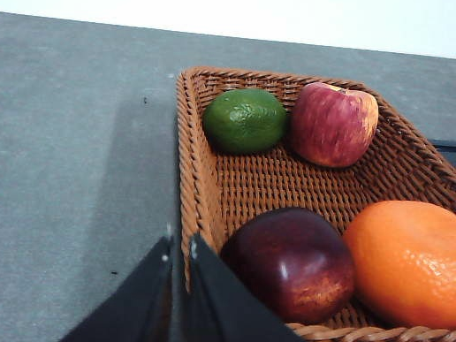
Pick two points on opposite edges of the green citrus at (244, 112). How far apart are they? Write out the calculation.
True size ≈ 5.8 cm
Endpoints: (242, 88), (248, 154)
Apparent size = √((248 - 242)² + (154 - 88)²) = 66 px
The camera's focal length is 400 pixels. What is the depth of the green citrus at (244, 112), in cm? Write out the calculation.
Distance = focal length × true size / apparent size = 400 × 5.8 / 66 = 35.2 cm
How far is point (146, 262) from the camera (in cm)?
10.6
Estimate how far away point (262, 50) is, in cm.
68.0
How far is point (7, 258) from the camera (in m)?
0.258
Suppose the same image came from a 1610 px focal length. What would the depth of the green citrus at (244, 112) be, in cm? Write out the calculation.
Distance = focal length × true size / apparent size = 1610 × 5.8 / 66 = 141.5 cm
